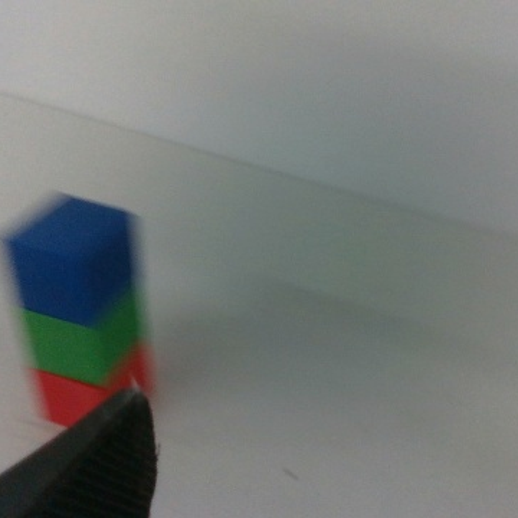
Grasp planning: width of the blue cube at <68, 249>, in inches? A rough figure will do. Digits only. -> 3
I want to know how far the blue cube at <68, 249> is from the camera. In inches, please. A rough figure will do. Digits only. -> 13
